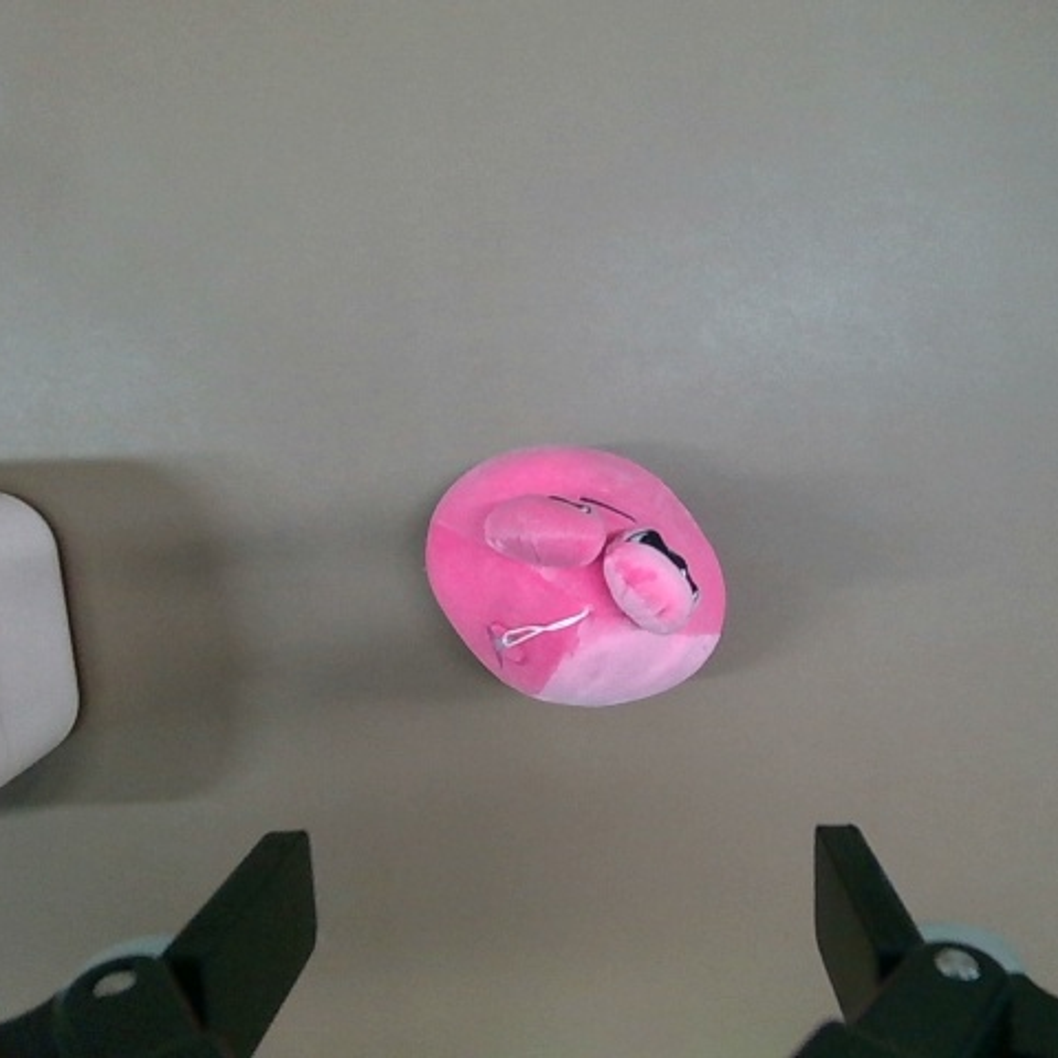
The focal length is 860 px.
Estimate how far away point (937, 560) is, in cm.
58.4
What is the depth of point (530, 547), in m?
0.41
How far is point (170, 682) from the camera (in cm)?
61.8
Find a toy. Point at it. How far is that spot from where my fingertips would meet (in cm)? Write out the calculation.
Where the fingertips would meet: pixel (564, 843), depth ≈ 16.4 cm
Toy: pixel (574, 571), depth ≈ 43.7 cm
Ahead = object depth - fingertip depth = 43.7 - 16.4 = 27.3 cm
Right of the fingertips ≈ -1.3 cm
Down from the fingertips ≈ -4.0 cm
Straight-line distance = √(ahead² + right² + down²) = √(27.3² + (-1.3)² + (-4.0)²) = 27.6 cm
